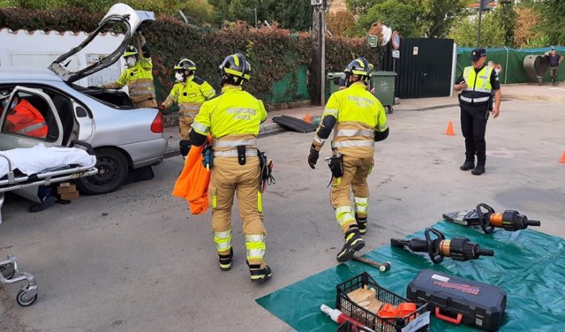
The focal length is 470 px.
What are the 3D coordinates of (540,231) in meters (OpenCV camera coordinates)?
(2.76, 0.70, 5.00)

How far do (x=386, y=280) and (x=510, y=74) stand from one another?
77.7 feet

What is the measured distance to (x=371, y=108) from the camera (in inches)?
178

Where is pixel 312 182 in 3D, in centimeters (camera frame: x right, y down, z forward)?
(44, 24, 694)

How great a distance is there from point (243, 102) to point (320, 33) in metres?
11.6

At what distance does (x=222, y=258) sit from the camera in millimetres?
4168

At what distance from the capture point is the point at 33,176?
12.7 ft

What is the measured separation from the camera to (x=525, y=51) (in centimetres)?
2461

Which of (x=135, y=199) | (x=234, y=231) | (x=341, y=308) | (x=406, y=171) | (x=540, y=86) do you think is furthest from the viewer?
(x=540, y=86)

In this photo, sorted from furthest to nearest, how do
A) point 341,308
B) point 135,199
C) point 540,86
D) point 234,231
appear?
point 540,86
point 135,199
point 234,231
point 341,308

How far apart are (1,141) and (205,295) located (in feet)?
12.6

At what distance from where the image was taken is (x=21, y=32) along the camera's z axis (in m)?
9.18

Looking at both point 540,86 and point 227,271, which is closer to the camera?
point 227,271

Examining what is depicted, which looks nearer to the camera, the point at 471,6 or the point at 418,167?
the point at 418,167

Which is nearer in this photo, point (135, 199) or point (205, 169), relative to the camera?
point (205, 169)

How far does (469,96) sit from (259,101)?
4.31 m

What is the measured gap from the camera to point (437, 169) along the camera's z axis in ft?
25.2

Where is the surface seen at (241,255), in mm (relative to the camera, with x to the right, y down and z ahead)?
(-397, 867, 4535)

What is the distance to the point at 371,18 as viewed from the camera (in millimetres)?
43219

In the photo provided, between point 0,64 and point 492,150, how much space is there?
9.61m

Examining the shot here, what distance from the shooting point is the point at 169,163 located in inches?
325

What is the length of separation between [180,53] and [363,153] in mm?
8209

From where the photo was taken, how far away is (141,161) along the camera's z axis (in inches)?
263
